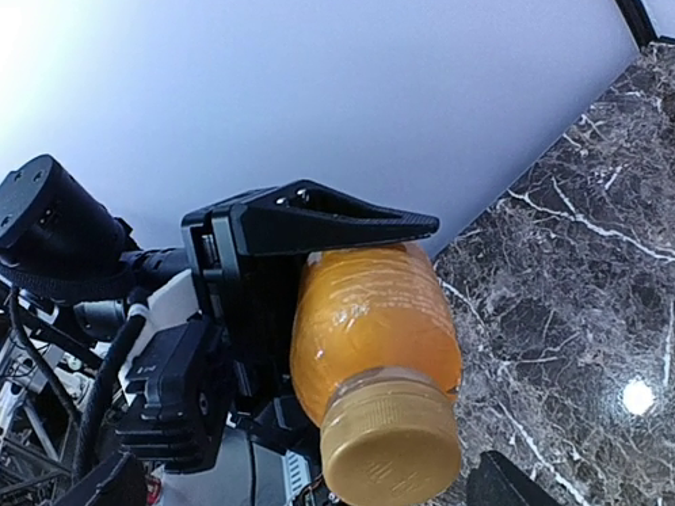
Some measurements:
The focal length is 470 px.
Query: Looking at the frame, which way is the cap at (391, 452) from the taller yellow-labelled bottle, up or down?
Result: Down.
Query: How should the gripper move sideways to line up with the cap at (391, 452): to the left or to the right?
Result: Right.
Query: Moving left or right — which one takes the gripper away from the taller yellow-labelled bottle?
Result: Left.
